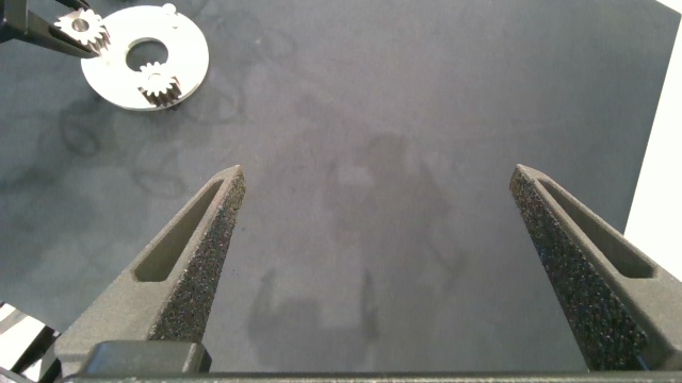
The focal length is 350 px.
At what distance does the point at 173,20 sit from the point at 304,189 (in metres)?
0.27

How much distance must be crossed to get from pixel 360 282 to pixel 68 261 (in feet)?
0.99

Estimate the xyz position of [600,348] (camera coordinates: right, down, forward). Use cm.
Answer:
(5.8, 3.6, 7.9)

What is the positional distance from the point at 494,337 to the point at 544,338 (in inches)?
2.36

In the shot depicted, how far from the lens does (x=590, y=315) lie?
3.25 inches

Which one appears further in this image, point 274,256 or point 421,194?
point 421,194

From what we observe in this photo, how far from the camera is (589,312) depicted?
8.3 centimetres

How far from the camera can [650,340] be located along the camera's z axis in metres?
0.07

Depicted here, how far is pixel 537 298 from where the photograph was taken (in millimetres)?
405

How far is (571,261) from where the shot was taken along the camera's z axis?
0.09 metres

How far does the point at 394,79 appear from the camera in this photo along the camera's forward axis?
455 millimetres

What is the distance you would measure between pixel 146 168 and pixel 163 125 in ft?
0.18

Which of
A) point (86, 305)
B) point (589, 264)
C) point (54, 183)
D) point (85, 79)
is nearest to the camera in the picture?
point (589, 264)

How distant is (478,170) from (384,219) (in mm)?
141

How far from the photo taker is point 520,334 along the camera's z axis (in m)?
0.39

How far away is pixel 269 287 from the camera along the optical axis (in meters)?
0.37

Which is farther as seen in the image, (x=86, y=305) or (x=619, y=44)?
(x=619, y=44)

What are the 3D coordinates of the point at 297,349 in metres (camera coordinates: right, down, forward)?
(-0.049, 0.164, 0.357)

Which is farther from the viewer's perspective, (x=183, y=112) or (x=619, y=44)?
(x=619, y=44)

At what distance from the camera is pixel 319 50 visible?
45.1 centimetres

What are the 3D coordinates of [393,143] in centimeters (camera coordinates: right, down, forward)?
(6.0, -6.1, 43.1)

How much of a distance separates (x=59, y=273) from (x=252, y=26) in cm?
35.7

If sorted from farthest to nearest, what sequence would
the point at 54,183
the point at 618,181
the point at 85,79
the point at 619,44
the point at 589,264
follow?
the point at 619,44 → the point at 618,181 → the point at 85,79 → the point at 54,183 → the point at 589,264
